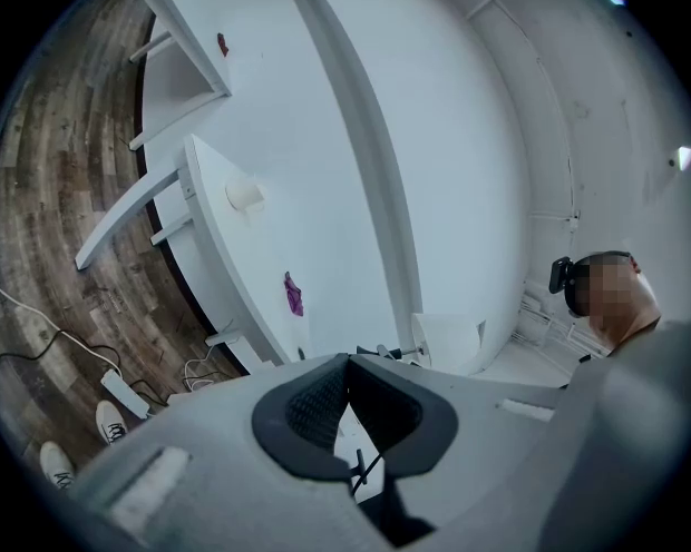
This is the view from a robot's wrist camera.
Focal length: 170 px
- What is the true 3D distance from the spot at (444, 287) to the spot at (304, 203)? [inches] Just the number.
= 41.0
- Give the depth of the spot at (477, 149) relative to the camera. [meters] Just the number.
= 0.821
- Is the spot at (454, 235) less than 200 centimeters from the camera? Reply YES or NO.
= YES
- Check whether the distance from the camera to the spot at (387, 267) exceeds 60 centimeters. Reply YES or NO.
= YES
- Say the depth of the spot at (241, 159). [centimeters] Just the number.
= 69.2
